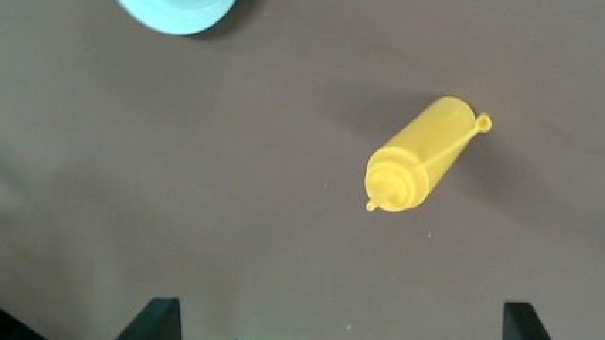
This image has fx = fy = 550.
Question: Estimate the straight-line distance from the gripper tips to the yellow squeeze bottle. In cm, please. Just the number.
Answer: 21.2

